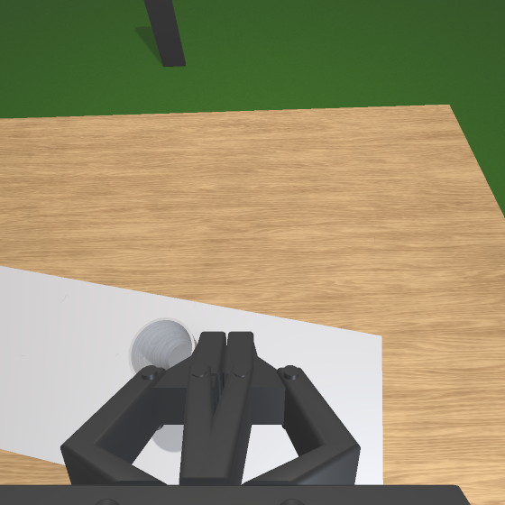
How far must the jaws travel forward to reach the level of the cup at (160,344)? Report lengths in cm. Approx. 22.1 cm.
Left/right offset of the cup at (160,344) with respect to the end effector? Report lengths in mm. Left 112 mm.
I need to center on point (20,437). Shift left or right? Left.
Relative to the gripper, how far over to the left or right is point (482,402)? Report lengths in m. Right 0.317 m.
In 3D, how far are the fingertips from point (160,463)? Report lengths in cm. Approx. 35.1 cm.
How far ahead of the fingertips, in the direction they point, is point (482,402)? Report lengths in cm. Approx. 20.2 cm.
